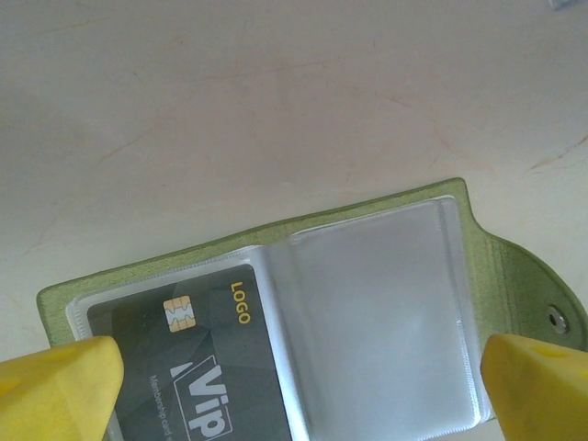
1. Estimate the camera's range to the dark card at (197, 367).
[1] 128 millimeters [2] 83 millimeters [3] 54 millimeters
1
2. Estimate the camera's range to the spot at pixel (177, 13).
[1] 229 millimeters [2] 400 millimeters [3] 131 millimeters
3
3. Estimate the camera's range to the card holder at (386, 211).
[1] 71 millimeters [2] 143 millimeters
2
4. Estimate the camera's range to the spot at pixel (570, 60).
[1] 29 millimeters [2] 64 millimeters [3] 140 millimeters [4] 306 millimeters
3
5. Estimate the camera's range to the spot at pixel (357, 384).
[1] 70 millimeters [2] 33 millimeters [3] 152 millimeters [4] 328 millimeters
3
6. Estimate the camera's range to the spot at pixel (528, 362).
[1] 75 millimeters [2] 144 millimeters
1
